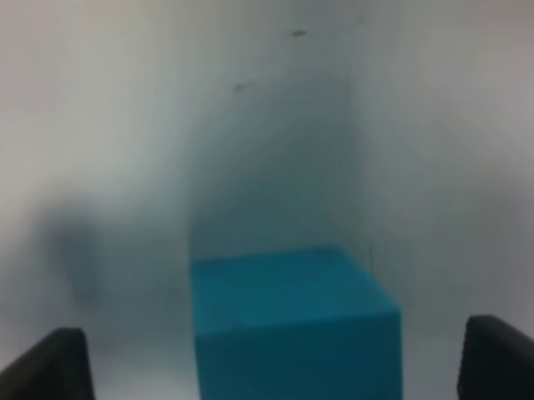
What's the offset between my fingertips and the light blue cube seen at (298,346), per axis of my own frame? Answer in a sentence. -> That's 4 mm to the right, 16 mm up and 19 mm back.
